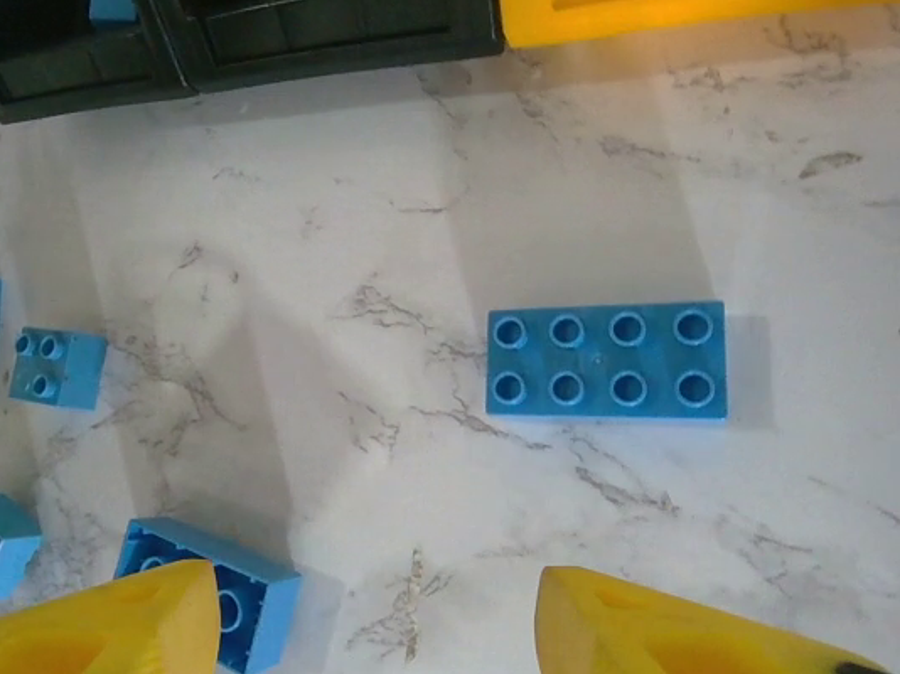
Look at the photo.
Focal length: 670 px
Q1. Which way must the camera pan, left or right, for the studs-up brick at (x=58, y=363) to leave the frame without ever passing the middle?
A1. Right.

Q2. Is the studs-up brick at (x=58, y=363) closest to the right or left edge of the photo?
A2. Left.

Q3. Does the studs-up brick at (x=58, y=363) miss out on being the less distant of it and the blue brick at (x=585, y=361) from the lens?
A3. Yes.

